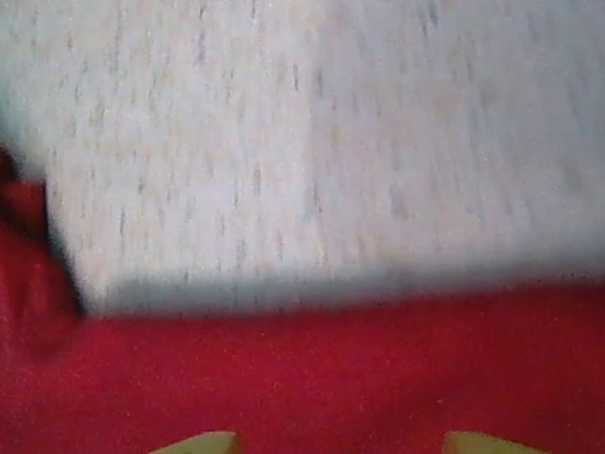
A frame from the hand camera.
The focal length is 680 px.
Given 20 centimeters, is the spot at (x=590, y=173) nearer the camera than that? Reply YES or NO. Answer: YES
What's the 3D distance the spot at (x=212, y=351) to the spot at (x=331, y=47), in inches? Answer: 3 inches
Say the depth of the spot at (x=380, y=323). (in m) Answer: 0.14 meters
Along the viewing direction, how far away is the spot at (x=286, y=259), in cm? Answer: 17 centimeters
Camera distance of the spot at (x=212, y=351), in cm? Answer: 19 centimeters
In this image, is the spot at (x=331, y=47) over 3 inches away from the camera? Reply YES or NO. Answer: YES
